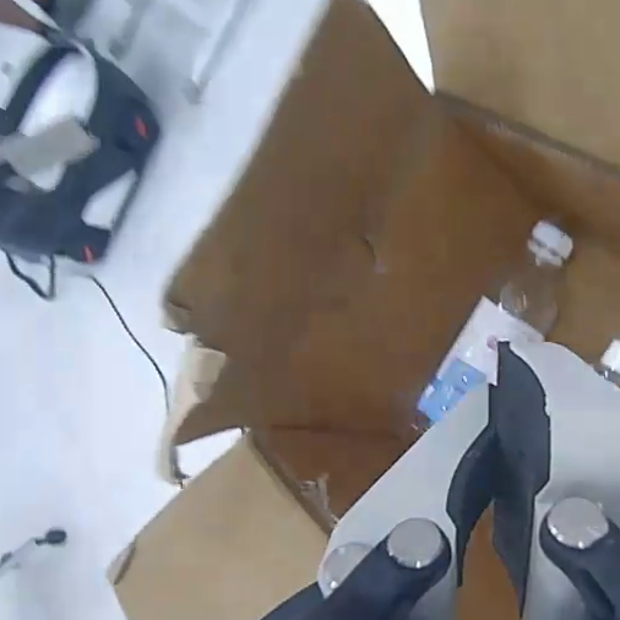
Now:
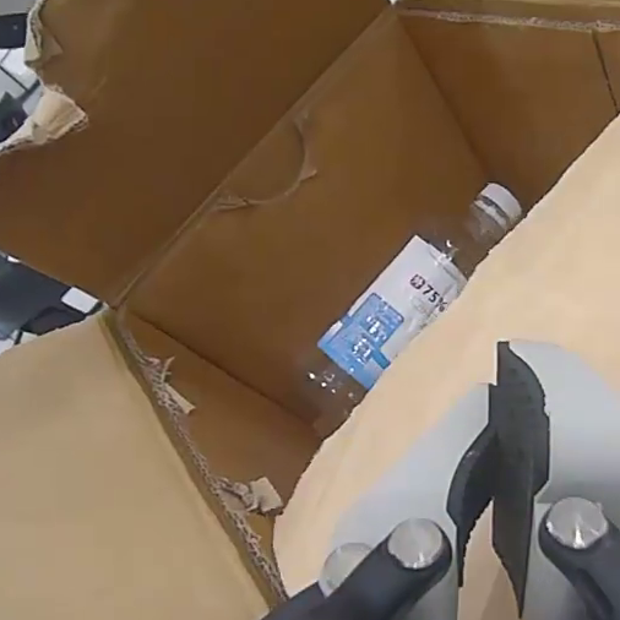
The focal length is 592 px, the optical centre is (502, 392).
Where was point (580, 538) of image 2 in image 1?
moved
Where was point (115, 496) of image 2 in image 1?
out of view
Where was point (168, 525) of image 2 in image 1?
out of view
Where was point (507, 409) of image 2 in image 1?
on the gripper
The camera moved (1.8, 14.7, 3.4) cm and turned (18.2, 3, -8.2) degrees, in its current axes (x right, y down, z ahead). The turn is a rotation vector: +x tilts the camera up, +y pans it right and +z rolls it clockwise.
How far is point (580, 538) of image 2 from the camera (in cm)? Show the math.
Same point in image 1: it moved, so can't triangulate
Depth by eye ≈ 8.3 cm
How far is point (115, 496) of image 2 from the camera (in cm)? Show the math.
Same point in image 1: out of view, so can't triangulate
Depth by eye ≈ 19.8 cm
